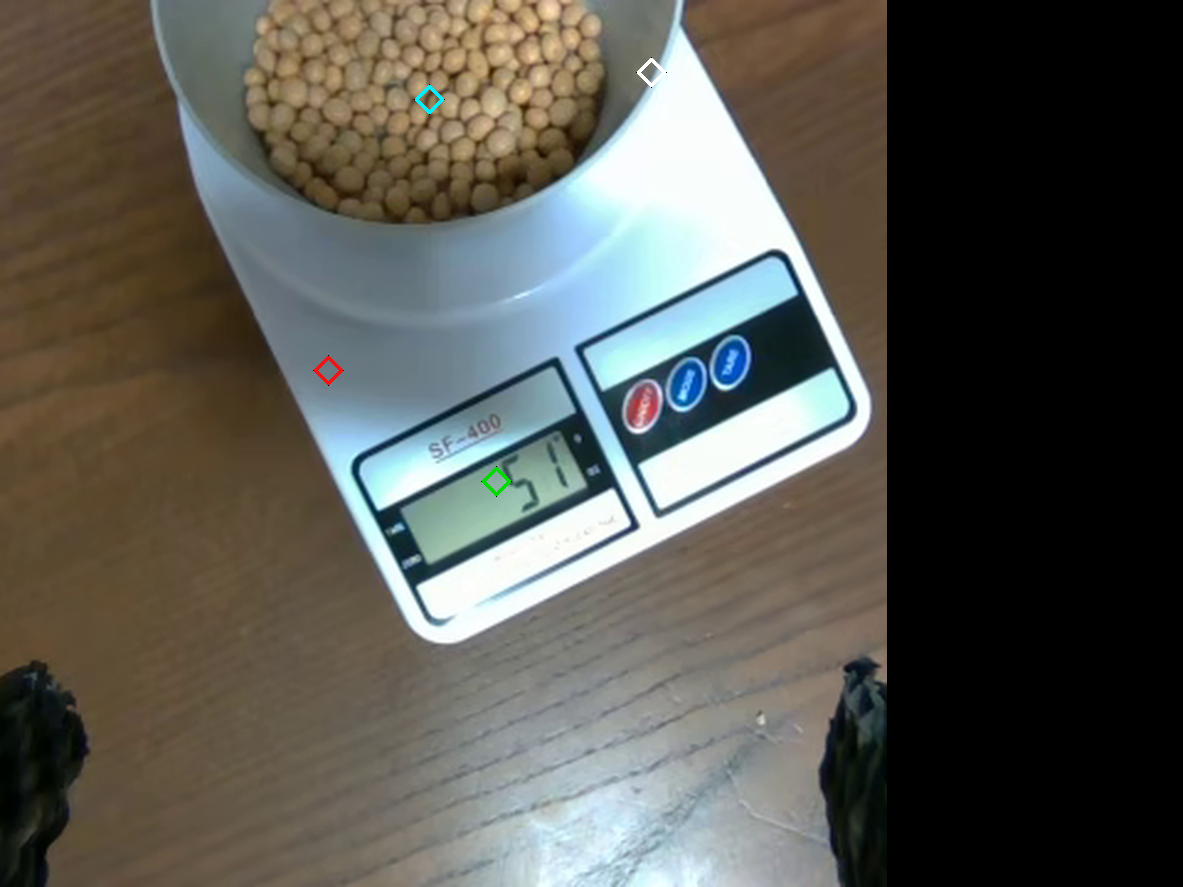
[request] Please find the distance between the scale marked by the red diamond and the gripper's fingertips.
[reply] 0.150 metres
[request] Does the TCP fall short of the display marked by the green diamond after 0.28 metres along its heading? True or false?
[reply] false
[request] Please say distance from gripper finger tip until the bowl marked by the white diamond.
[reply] 0.150 metres
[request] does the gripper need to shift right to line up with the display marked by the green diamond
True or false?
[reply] true
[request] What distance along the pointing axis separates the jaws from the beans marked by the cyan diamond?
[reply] 0.157 metres
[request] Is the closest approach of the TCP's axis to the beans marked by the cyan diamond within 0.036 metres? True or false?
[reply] false
